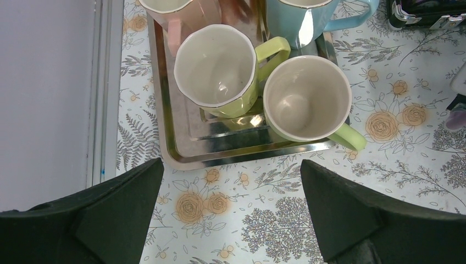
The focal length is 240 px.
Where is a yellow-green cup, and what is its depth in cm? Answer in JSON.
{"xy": [217, 68], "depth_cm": 30.9}
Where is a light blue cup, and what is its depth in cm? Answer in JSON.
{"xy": [299, 16], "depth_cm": 23.7}
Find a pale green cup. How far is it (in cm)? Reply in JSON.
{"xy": [308, 99], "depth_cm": 31.3}
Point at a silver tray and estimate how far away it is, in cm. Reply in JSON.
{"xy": [220, 157], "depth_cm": 33.0}
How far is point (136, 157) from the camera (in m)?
0.35
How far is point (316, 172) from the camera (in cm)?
12.1
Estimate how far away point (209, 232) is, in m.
0.33
